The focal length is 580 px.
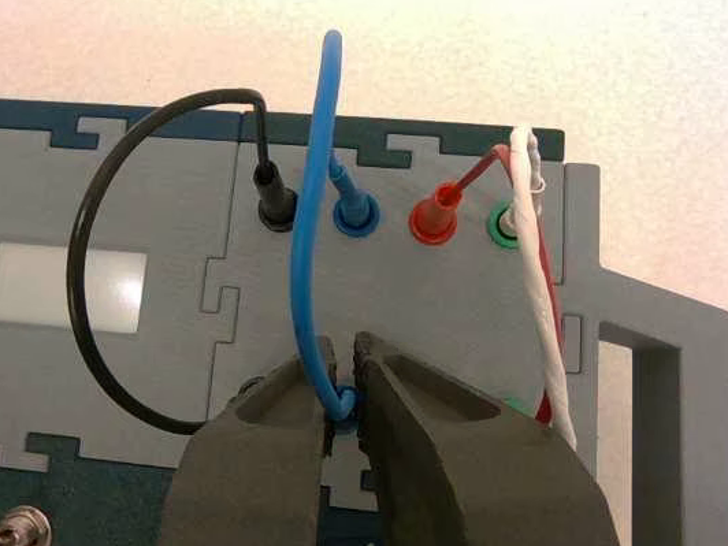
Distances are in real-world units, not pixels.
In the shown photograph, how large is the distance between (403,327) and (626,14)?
0.690 ft

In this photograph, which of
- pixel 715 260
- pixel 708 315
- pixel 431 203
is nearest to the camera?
pixel 431 203

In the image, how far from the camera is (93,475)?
16.3 cm

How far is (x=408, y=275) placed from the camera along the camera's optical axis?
0.568 feet

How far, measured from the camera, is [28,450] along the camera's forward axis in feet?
0.536

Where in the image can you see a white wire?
(543, 297)

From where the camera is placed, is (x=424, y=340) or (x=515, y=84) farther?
(x=515, y=84)

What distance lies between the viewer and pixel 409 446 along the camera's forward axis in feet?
0.309

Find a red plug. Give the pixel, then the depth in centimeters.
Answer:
[435,216], 15.6 centimeters

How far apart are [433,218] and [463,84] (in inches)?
5.58

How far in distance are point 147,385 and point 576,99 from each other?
22.6 cm

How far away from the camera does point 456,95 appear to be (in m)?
0.275

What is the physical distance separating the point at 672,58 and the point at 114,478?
0.292 meters

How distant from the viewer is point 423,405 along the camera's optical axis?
9.9 centimetres

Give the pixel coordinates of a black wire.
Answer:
[77, 281]

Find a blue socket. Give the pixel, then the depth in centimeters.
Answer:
[356,214], 16.5 centimeters

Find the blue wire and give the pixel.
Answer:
[309, 200]

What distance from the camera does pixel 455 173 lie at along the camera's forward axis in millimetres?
178

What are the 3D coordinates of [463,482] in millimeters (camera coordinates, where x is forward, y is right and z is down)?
(76, 12, 27)

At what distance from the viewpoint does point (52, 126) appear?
0.580 feet

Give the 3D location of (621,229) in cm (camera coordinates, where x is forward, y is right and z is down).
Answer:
(26.8, 11.3, -2.0)

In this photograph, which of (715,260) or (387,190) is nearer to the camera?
(387,190)
